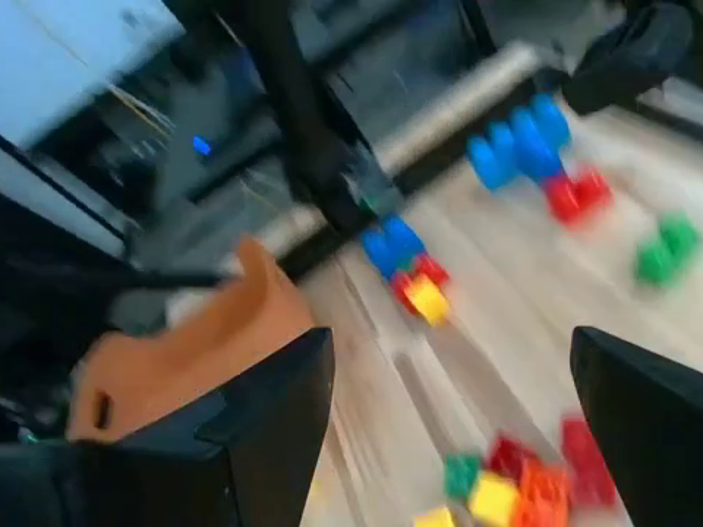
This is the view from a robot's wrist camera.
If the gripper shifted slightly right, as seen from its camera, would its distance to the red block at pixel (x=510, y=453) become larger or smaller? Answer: Smaller
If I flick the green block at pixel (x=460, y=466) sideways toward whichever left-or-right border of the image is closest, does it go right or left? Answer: Right
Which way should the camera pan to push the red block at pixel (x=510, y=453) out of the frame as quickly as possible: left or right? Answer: Left
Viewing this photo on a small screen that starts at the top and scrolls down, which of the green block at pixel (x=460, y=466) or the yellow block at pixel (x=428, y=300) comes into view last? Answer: The green block
